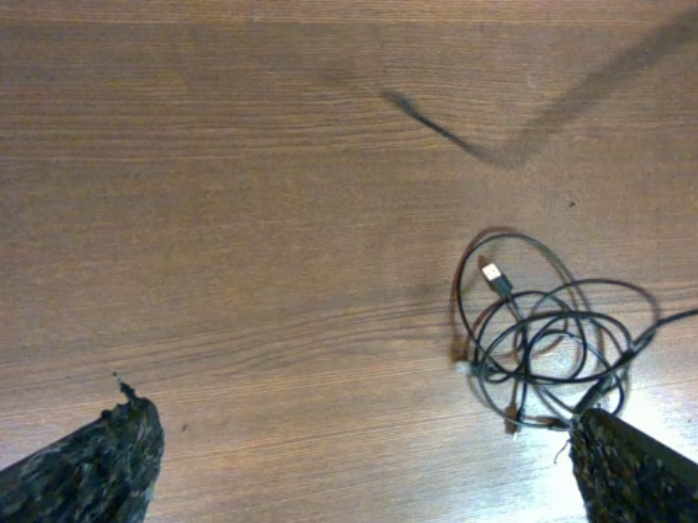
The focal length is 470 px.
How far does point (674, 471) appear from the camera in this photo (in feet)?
0.22

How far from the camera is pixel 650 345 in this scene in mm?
432

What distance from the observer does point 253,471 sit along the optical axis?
0.38 metres

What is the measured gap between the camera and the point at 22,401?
35.5 centimetres

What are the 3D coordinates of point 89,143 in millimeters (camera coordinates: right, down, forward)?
(-191, -88, 359)

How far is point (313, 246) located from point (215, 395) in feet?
0.46

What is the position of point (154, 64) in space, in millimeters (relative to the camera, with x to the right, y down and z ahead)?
(-146, -149, 365)

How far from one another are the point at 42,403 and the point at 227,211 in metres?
0.19

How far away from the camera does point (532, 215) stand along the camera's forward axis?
412 millimetres

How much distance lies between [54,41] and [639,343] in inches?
21.66

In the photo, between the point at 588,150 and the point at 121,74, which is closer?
the point at 121,74

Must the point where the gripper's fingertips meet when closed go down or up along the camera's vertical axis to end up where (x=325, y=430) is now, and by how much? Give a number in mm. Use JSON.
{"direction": "down", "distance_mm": 105}

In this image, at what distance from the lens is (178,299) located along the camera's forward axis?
0.37m

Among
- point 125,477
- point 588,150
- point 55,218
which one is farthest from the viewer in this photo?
point 588,150

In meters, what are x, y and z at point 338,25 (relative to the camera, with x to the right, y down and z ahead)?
(-0.008, -0.192, 0.385)

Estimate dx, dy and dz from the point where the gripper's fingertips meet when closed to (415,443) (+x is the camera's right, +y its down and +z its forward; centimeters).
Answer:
(5.2, 12.2, 30.5)

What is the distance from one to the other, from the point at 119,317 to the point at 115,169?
11.1 cm

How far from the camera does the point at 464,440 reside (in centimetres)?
40.6

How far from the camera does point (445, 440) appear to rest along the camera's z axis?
1.325ft

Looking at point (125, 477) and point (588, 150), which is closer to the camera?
point (125, 477)

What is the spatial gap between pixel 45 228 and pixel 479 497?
412 mm

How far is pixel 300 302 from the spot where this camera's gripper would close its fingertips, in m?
0.29

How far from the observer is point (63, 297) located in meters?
0.36

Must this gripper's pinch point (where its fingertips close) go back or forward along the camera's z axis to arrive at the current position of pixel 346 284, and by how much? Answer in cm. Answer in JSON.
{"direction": "forward", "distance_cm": 29.3}

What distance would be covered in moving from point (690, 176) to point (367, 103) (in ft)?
1.06

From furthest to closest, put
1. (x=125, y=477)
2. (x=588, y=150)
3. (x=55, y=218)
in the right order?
1. (x=588, y=150)
2. (x=55, y=218)
3. (x=125, y=477)

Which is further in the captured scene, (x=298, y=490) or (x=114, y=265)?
(x=298, y=490)
